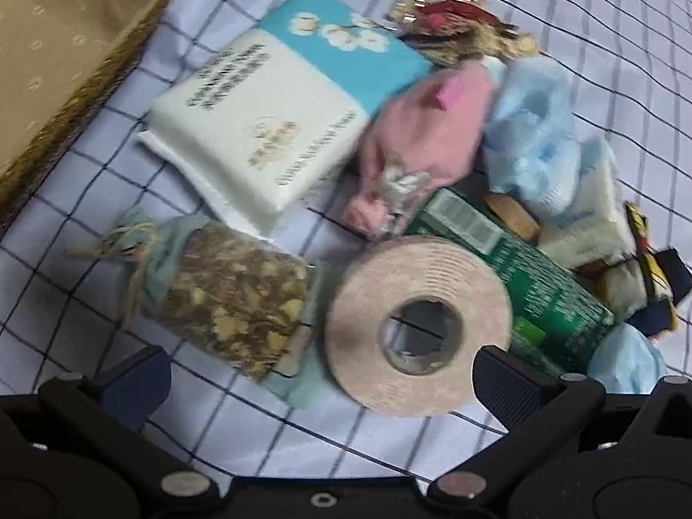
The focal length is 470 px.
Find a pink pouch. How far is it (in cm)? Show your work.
Pixel: (420, 135)
Endpoints: (389, 102), (442, 187)
Size in pixels = √((442 − 389)² + (187 − 102)²) = 100 px
Real size ≈ 5.3 cm
Depth = focal length × real size / size in pixels = 470 × 5.3 / 100 = 24.9 cm
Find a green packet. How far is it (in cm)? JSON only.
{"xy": [541, 285], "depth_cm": 22.0}
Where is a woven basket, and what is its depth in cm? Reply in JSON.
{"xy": [18, 177], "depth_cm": 17.9}
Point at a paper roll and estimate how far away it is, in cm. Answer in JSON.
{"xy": [415, 325], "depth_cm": 25.4}
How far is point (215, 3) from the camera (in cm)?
29.0
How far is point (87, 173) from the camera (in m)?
0.261
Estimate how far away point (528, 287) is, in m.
0.220
